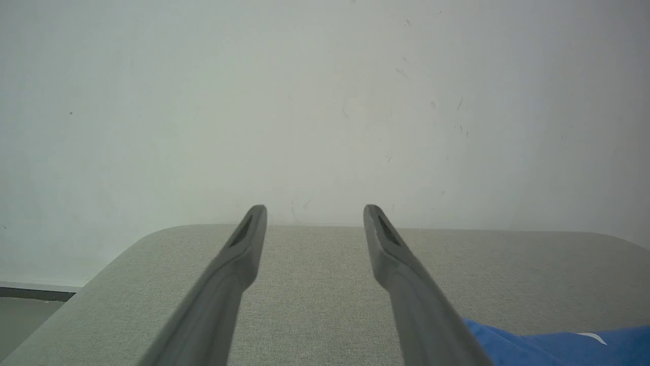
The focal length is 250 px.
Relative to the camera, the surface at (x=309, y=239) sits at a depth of 46.2cm.
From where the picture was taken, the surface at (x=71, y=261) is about 73.0cm away.
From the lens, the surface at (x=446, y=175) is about 64.4cm away.
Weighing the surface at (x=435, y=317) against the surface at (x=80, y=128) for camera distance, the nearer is the surface at (x=435, y=317).
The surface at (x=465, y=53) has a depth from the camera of 54.6cm.
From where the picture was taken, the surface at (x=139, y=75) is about 55.1cm away.
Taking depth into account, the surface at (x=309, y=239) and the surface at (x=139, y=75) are 53.8cm apart.
